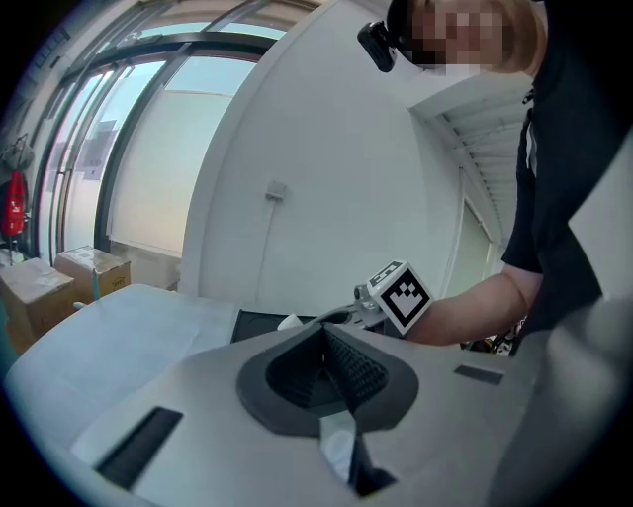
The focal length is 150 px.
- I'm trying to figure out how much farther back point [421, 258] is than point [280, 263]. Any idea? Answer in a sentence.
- Depth difference is 39.9 cm.
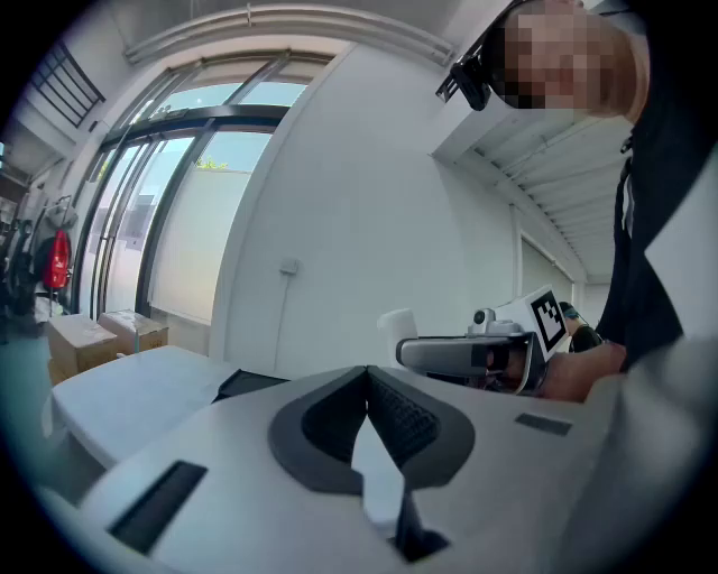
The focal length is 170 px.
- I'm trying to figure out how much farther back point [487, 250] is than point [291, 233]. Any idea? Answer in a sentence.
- Depth difference is 33.2 cm.
